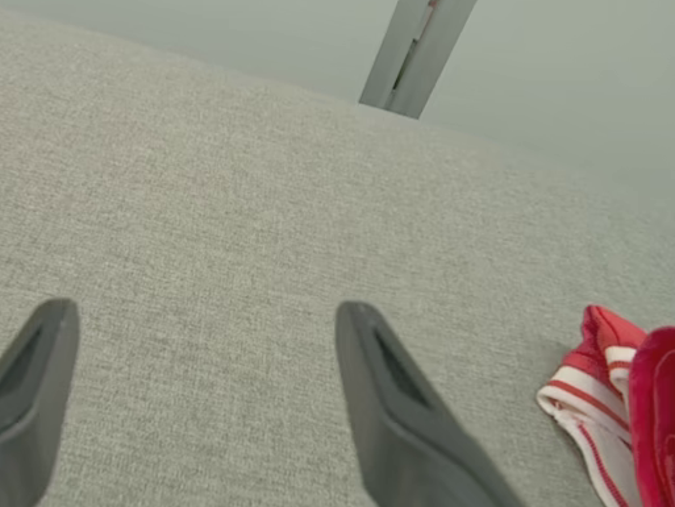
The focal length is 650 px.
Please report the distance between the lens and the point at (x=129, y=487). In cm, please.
17.0cm
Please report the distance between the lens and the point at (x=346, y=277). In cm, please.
27.8cm
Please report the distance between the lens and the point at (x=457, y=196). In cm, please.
37.3cm
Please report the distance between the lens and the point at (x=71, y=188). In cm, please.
25.8cm
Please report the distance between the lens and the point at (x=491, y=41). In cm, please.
76.3cm
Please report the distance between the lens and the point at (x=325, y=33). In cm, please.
73.3cm
